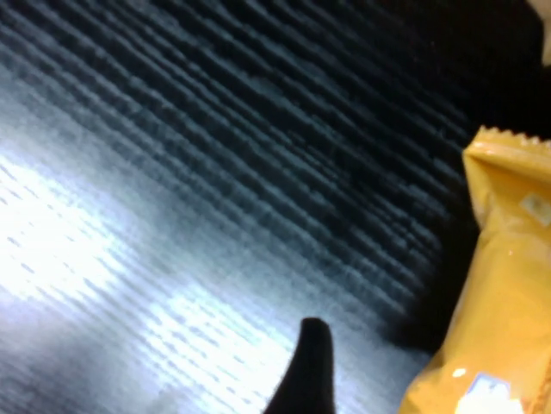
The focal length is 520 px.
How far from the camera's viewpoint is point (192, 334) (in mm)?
163

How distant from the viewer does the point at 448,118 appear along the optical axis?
14.0 centimetres

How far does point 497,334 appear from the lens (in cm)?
11.6

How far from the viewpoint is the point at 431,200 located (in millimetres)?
146

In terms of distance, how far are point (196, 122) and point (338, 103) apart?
4.0cm

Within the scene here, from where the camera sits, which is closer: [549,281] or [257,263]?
[549,281]

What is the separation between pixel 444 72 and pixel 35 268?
5.19 inches

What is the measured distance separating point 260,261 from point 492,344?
0.218ft

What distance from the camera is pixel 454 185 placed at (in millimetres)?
144

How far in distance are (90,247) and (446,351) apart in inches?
4.12

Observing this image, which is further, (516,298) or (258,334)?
(258,334)

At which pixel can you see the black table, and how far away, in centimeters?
(171, 216), 15.4 centimeters

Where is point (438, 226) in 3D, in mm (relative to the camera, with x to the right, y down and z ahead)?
(46, 2, 147)

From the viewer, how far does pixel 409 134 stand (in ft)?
0.47

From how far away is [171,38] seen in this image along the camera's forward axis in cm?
14.2

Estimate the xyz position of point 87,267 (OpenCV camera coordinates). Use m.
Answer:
(-0.057, 0.015, 0.161)

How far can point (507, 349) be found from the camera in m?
0.12

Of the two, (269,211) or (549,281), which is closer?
(549,281)
